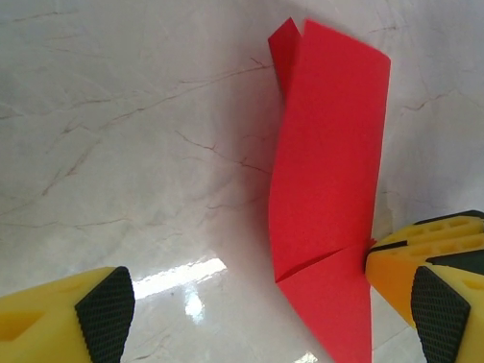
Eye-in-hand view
Q1. Along the line the hand is pointing, how far ahead of the fingertips does the red paper located at <329, 144> lie, in cm? Return JSON.
A1. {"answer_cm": 8.8}

Q2. Do I correct left or right to get aligned with the red paper located at <329, 144>? Return JSON.
A2. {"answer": "right"}

